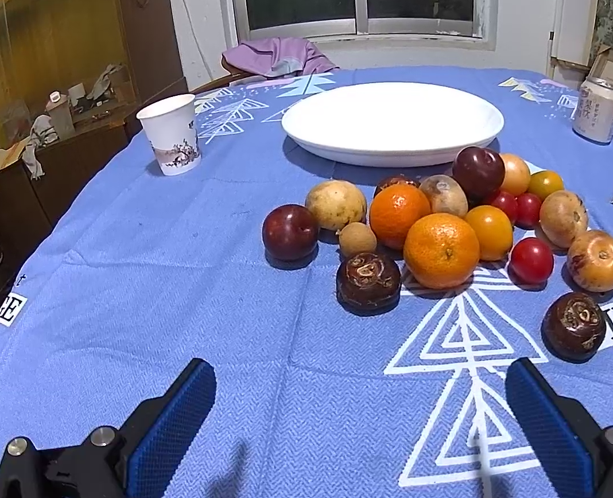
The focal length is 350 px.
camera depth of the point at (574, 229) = 204 millimeters
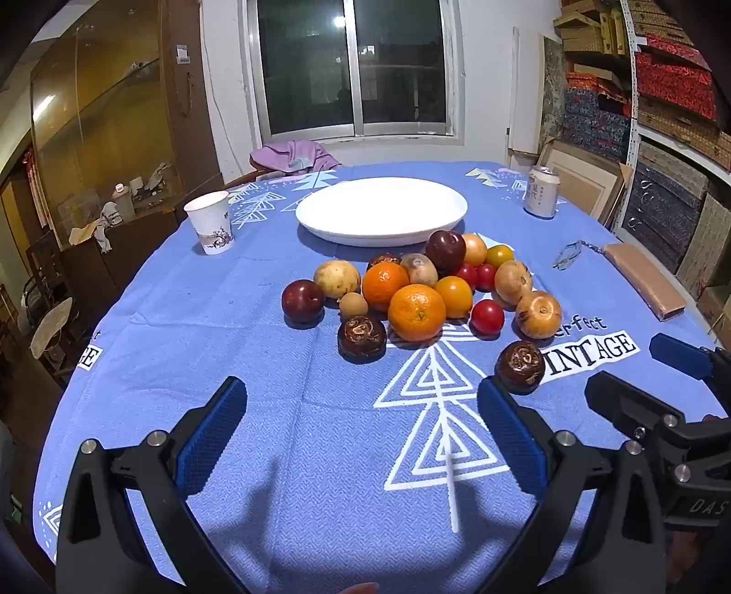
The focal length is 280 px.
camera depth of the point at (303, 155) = 1104 millimeters
